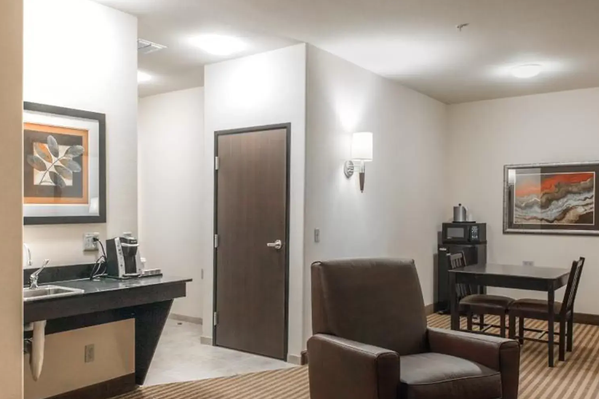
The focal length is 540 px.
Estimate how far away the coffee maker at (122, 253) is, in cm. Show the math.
Edges: (124, 234), (124, 277)
Real size ≈ 27.7 cm
Size in pixels = 277 - 234 = 43 px
Distance = focal length * real size / size in pixels = 540 * 27.7 / 43 = 347.9 cm
